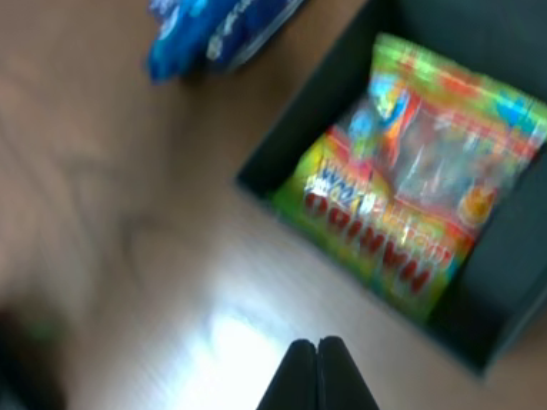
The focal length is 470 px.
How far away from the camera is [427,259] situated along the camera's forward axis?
31.3 cm

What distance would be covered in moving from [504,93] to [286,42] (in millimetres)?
193

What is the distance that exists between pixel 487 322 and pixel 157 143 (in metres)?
0.321

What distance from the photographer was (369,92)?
1.173ft

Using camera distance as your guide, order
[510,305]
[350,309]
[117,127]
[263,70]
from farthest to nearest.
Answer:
[117,127] → [263,70] → [350,309] → [510,305]

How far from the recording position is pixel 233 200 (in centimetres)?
40.3

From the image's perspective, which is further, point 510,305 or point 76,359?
point 76,359

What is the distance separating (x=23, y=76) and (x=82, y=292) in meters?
0.257

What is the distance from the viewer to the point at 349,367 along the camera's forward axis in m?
0.077

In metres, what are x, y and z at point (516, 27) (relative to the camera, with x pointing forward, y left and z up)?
(0.263, -0.145, 0.105)

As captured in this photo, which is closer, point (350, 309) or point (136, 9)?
point (350, 309)

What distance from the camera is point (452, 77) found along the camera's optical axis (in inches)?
12.96

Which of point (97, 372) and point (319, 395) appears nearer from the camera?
point (319, 395)

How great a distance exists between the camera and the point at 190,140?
1.415 feet

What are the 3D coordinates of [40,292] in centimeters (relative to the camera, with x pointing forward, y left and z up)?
(46.2, 22.2, -8.4)

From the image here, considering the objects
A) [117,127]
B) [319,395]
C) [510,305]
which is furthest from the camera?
[117,127]

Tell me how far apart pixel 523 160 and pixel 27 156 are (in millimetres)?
472

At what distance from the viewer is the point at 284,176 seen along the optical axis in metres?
0.353

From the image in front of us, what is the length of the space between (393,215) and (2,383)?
37.2 centimetres

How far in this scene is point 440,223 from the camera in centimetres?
31.3

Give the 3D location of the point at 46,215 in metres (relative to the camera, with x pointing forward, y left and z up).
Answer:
(0.478, 0.224, -0.010)

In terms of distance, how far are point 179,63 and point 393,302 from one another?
0.271 m

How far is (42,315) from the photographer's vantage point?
1.496ft
